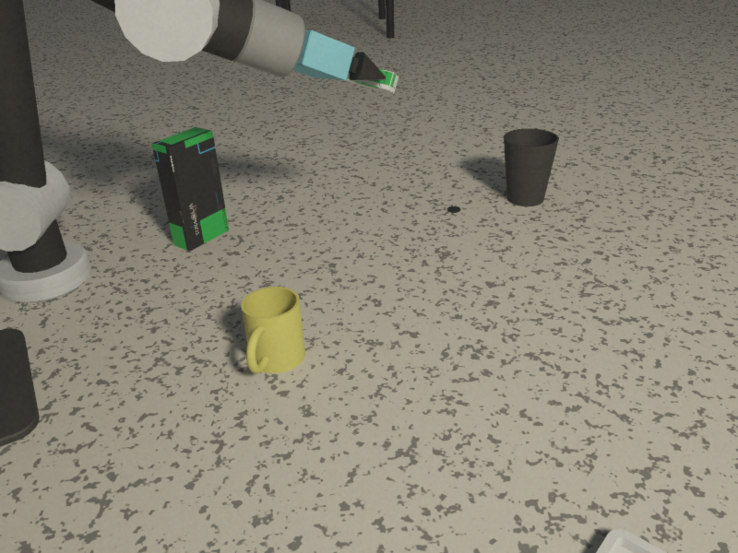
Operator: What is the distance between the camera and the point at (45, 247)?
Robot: Approximately 90.6 centimeters.
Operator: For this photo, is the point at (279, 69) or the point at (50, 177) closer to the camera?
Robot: Pretty sure it's the point at (279, 69).
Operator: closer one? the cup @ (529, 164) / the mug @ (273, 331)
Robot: It's the mug.
